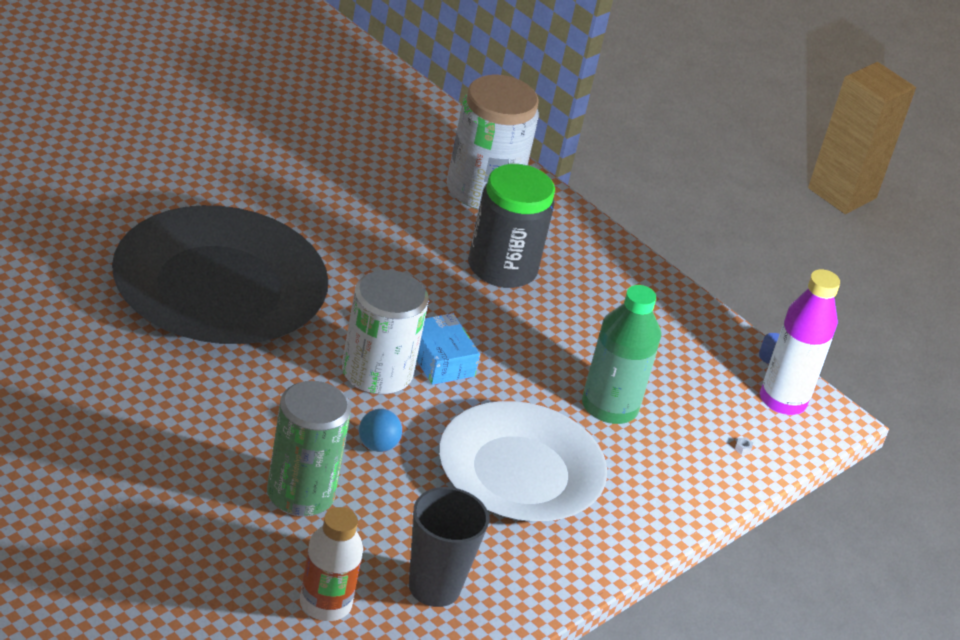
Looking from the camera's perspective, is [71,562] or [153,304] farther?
[153,304]

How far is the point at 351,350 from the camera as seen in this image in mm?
2265

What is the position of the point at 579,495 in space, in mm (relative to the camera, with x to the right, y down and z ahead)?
(98, 172, 2206)

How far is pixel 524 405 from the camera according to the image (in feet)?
7.495

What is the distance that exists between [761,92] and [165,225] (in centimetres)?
232.3

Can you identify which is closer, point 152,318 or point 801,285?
point 152,318

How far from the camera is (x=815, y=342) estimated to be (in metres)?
2.306

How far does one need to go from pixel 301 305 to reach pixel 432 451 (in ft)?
0.759

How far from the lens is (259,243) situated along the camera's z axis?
2422 millimetres

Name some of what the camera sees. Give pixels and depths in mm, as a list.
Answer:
- bottle (332, 566): 1997 mm
- cup (444, 543): 2010 mm

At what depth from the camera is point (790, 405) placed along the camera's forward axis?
7.749 ft

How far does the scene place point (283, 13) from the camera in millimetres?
2787

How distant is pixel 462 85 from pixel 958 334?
1022mm

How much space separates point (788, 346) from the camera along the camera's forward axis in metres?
2.321

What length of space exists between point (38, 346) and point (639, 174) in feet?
6.999

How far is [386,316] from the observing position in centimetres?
221.5

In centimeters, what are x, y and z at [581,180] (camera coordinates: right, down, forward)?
(18.9, -26.0, 418.5)

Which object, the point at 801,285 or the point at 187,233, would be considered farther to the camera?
the point at 801,285
